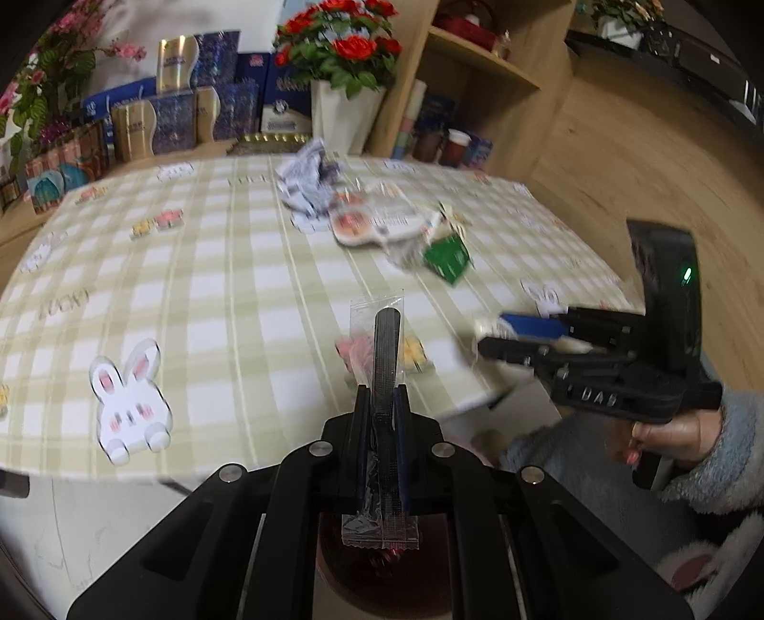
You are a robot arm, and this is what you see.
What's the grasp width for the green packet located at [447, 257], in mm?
49 millimetres or so.
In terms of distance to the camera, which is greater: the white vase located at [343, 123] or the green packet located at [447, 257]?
The farther one is the white vase.
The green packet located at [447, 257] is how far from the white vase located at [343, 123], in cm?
It comes to 46.1 centimetres.
